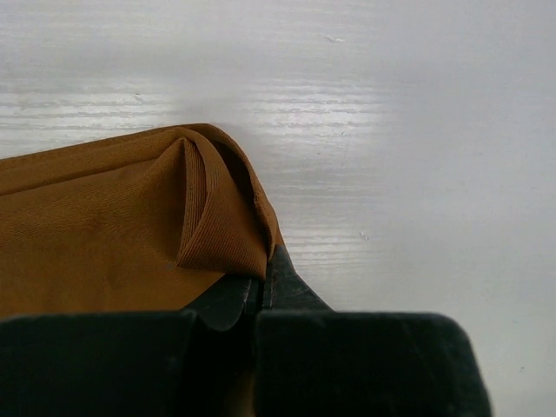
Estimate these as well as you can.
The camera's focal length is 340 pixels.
Looking at the spot at x=394, y=258 and the spot at x=340, y=52, what sits nearer the lens is the spot at x=340, y=52.
Looking at the spot at x=123, y=212 and the spot at x=386, y=199, what sits nearer the lens is the spot at x=123, y=212.
Looking at the spot at x=491, y=47 and the spot at x=44, y=281, what sits nearer the lens is the spot at x=44, y=281.
The camera sees the spot at x=426, y=84 at a depth of 182 mm.
As the crow flies, the spot at x=123, y=212 to the spot at x=394, y=258 is 153 mm.
